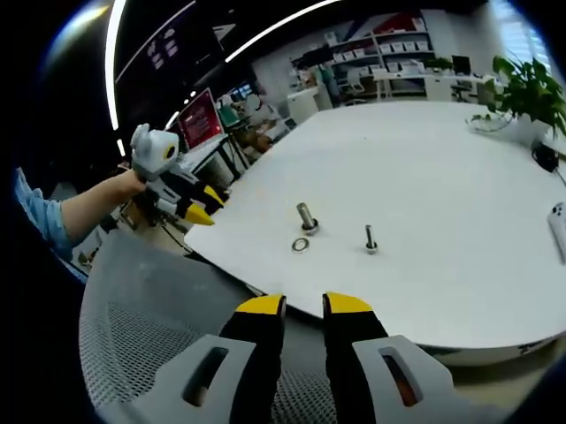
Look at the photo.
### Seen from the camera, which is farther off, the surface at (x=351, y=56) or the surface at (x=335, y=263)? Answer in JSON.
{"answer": "surface at (x=351, y=56)"}

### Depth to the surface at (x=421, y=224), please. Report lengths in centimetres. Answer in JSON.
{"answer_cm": 28.1}

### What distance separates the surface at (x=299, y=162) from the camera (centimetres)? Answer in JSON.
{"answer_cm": 65.5}

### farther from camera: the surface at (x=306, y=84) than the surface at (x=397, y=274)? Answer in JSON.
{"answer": true}

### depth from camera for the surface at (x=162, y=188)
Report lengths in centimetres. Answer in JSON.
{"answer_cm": 24.2}

